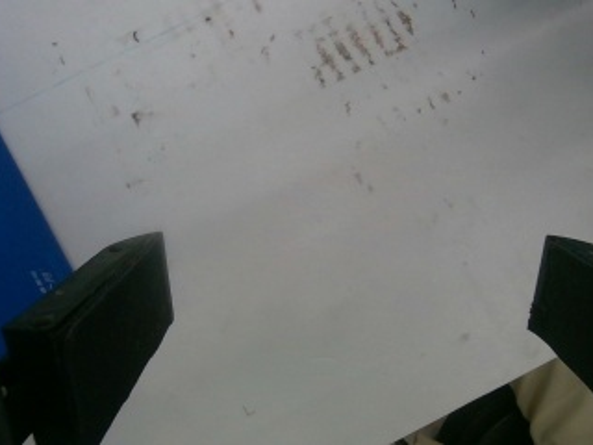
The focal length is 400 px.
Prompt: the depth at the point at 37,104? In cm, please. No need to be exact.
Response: 26 cm

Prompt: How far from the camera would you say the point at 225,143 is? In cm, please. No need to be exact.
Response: 26 cm

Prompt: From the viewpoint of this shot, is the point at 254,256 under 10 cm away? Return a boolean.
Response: false

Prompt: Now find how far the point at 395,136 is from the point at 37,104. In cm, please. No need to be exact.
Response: 23 cm

